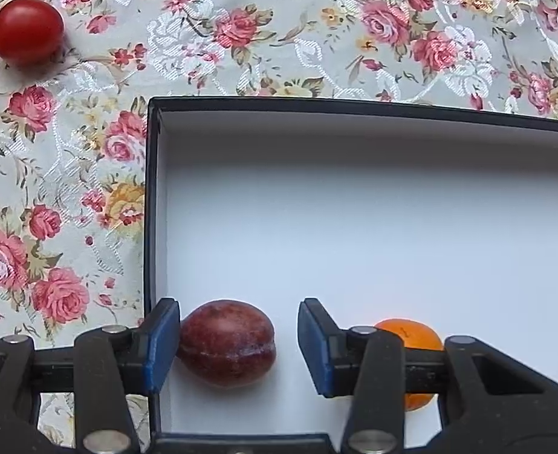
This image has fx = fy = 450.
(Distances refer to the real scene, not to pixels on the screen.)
### how far between the spot at pixel (427,72) and the spot at pixel (456,333)
No need to be exact. Say it as you would aloud.
Fourteen centimetres

### the spot at pixel (159,268) or the spot at pixel (456,333) nearer to camera
The spot at pixel (159,268)

### Measure the spot at pixel (55,422) to the spot at pixel (483,281), straight line. No need to be exact. Say it as you would aloud.
Twenty-two centimetres

### depth from camera for the spot at pixel (446,104)
No need to be exact. Say it as you would aloud.
Twenty-two centimetres

### What's the z-distance of the spot at pixel (296,244) from the camera? No need to be exact. Say it as you would aloud.
Twenty centimetres

### Estimate the camera's range to the spot at pixel (427,72). No need to be exact. Say it as you would aloud.
Twenty-two centimetres

### What's the range from the camera to the spot at pixel (483,281)? No need to be exact. Say it as you would aloud.
Twenty-two centimetres

